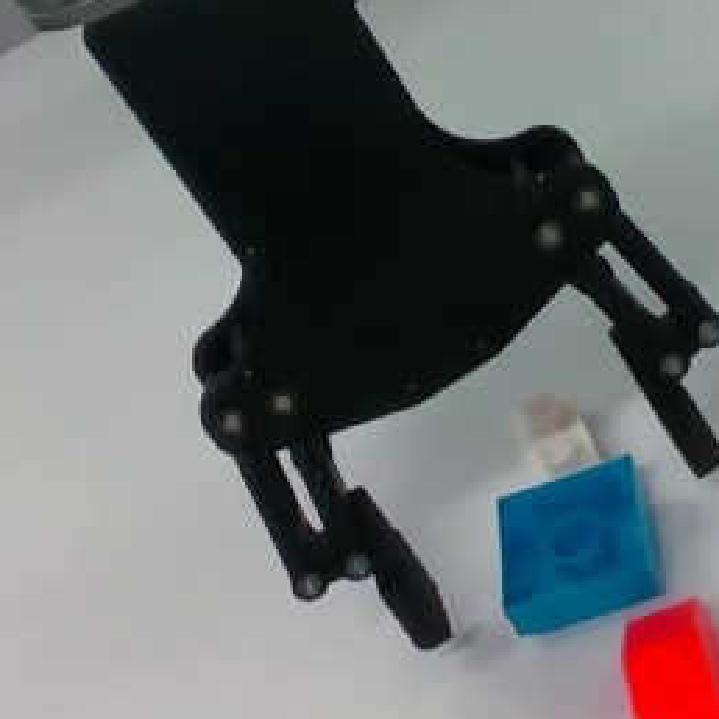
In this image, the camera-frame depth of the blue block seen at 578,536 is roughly 0.352 m.
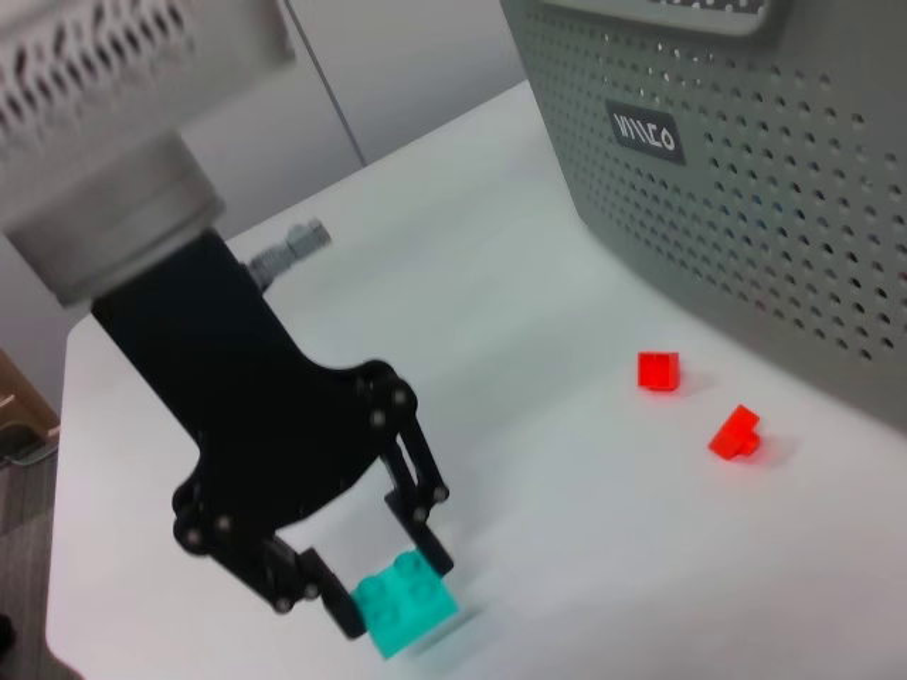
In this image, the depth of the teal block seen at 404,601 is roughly 0.312 m.
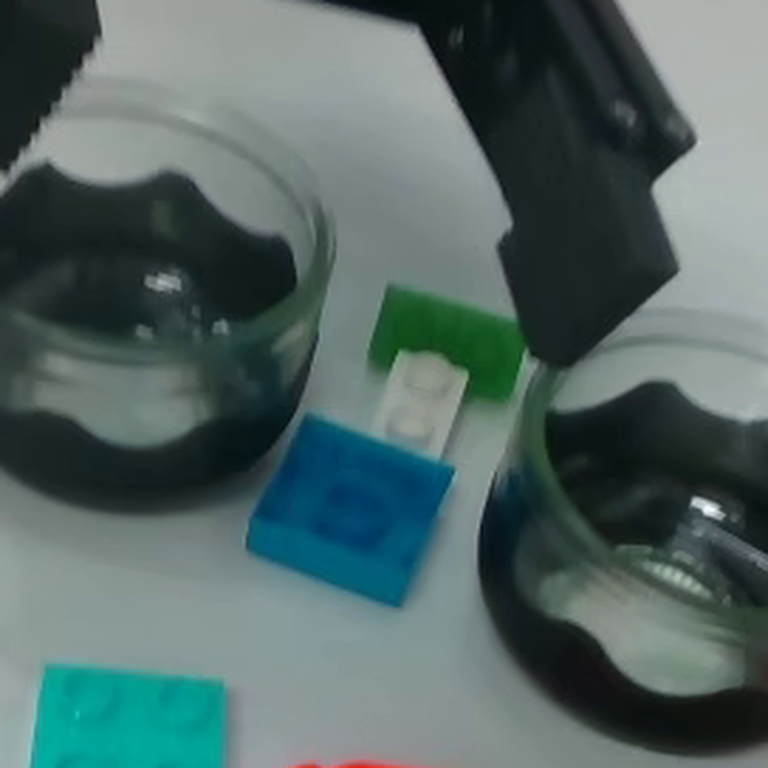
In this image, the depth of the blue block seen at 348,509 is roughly 0.321 m.
